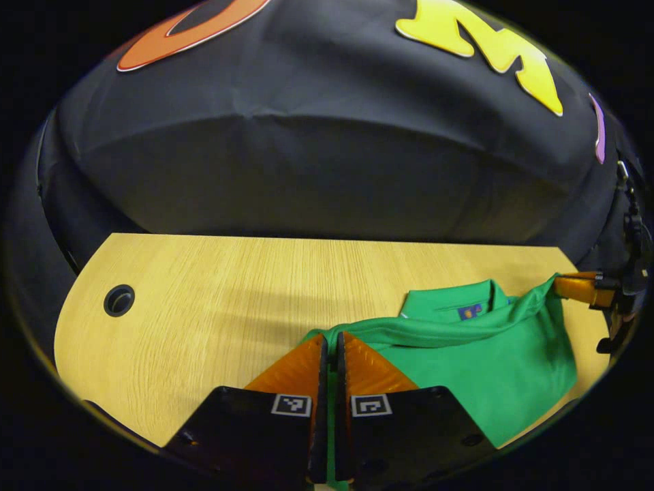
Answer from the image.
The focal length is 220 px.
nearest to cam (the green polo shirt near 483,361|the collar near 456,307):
The green polo shirt
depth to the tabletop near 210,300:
7.2 in
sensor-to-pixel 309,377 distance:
3.4 in
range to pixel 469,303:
8.2 in
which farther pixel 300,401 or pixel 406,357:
Pixel 406,357
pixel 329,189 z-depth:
9.5 in
